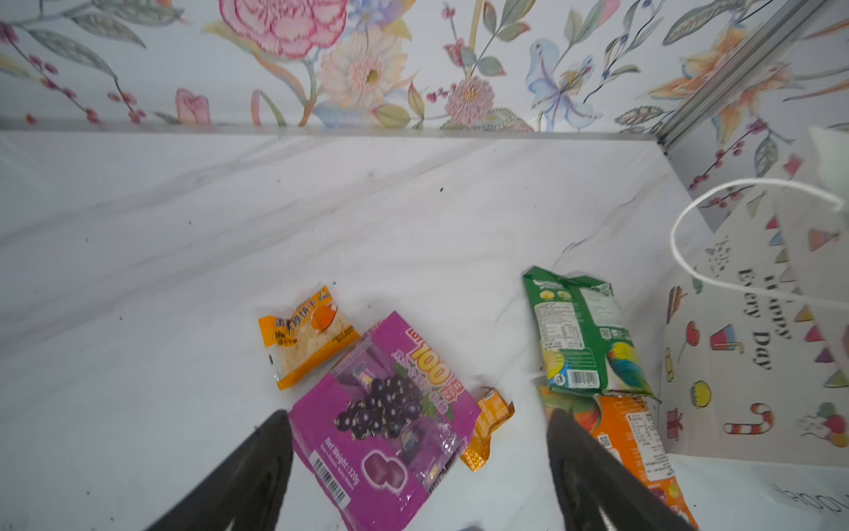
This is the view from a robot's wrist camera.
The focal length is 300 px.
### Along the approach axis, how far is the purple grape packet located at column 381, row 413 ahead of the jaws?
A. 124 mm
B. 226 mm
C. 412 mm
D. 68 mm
A.

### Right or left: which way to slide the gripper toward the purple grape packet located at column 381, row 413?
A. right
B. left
B.

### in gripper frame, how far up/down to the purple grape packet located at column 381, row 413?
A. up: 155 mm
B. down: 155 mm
B.

